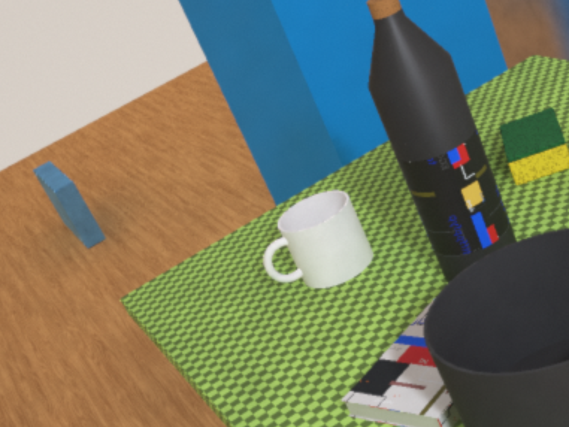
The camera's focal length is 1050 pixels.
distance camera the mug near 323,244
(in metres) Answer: 1.22
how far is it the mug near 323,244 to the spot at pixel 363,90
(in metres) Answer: 1.01
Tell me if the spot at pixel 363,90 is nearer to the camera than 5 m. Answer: yep
